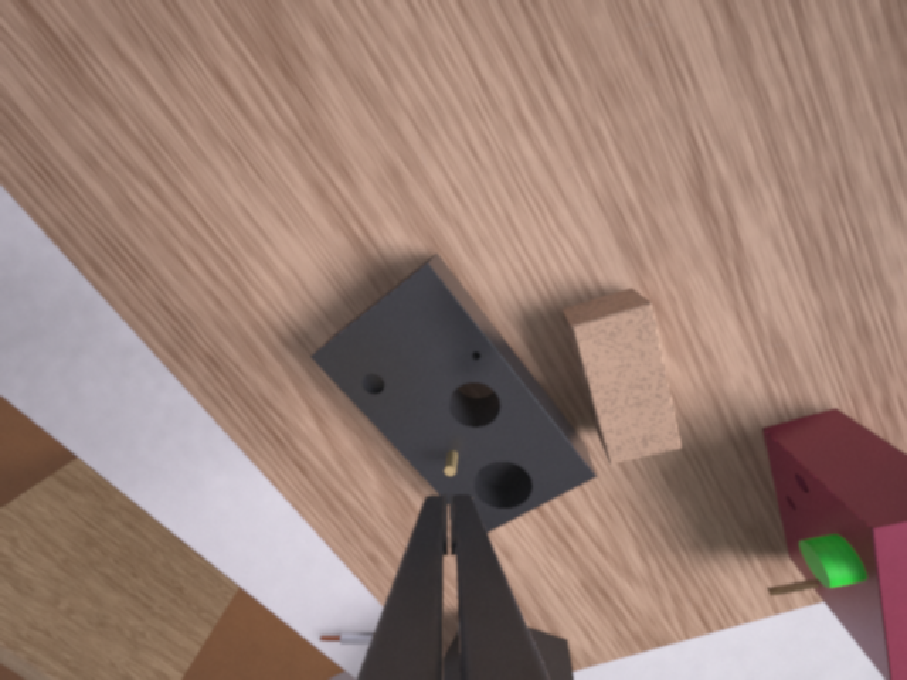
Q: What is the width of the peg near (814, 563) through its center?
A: 1.9 centimetres
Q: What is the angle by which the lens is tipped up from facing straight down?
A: 22 degrees
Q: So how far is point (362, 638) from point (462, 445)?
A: 21.6 centimetres
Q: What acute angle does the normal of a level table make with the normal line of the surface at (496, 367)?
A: 1 degree
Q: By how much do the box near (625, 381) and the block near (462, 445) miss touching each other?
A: 0.9 centimetres
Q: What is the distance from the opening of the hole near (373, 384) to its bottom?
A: 0.6 centimetres
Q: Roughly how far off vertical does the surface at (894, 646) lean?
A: 89 degrees
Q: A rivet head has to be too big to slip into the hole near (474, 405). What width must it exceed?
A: 2.6 centimetres
